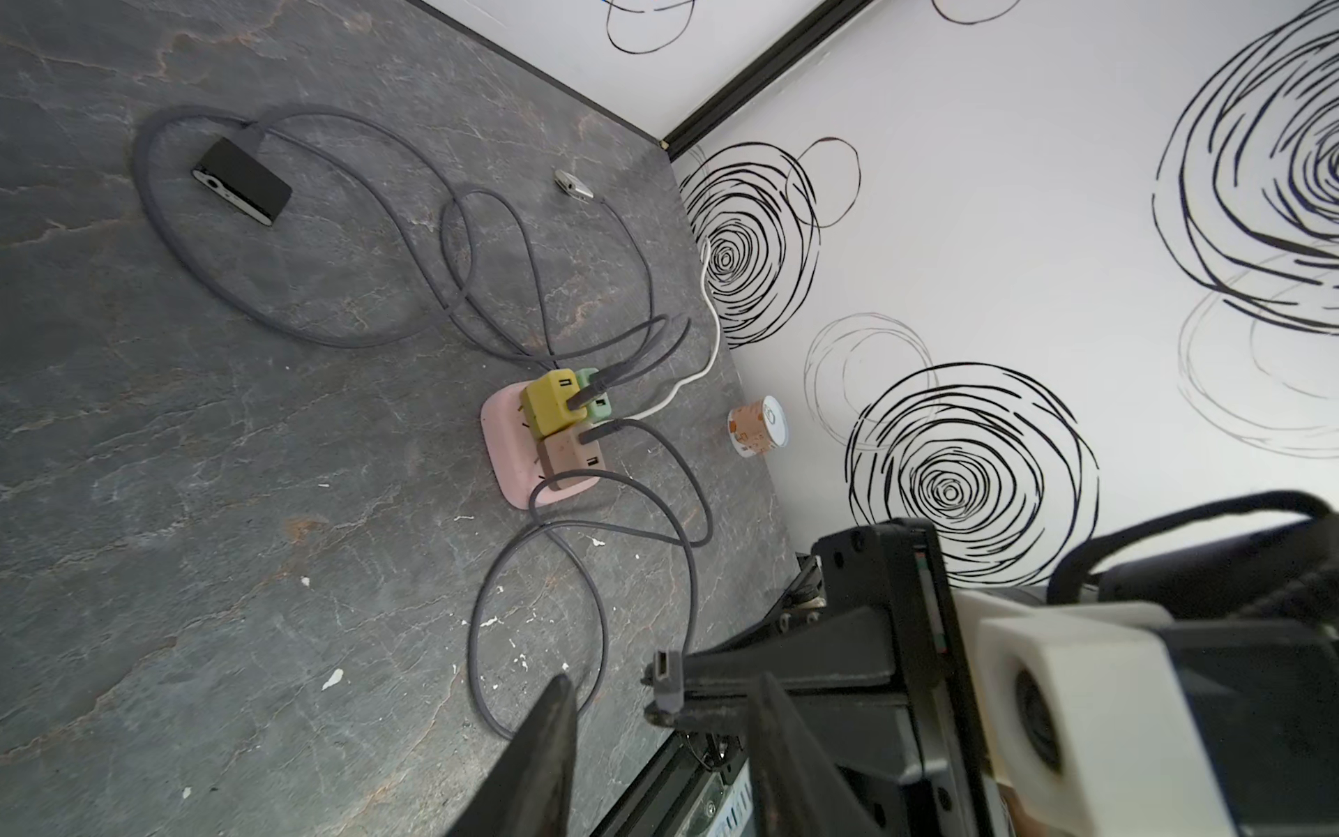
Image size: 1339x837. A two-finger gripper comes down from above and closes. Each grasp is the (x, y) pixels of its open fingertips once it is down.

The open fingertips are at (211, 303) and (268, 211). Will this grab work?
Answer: No

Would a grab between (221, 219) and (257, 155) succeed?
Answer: Yes

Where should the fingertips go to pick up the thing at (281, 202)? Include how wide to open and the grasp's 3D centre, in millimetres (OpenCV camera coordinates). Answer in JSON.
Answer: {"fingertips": [[221, 234], [269, 150]], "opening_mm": 73, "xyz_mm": [-264, -139, 295]}

